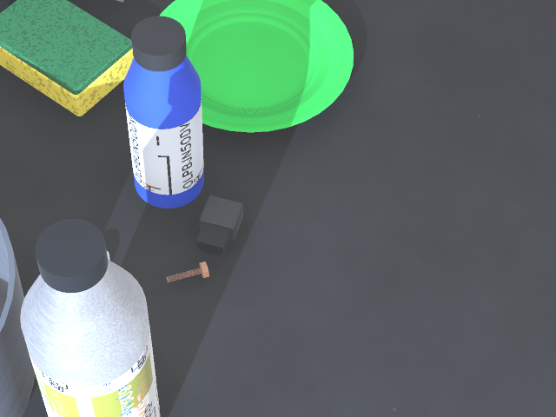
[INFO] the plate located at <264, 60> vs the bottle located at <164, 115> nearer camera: The bottle.
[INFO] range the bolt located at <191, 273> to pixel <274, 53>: 19.0 cm.
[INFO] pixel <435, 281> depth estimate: 70.2 cm.
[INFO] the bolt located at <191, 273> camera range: 69.3 cm.
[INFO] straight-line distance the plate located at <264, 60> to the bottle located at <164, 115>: 16.3 cm.
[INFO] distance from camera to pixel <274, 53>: 80.1 cm.
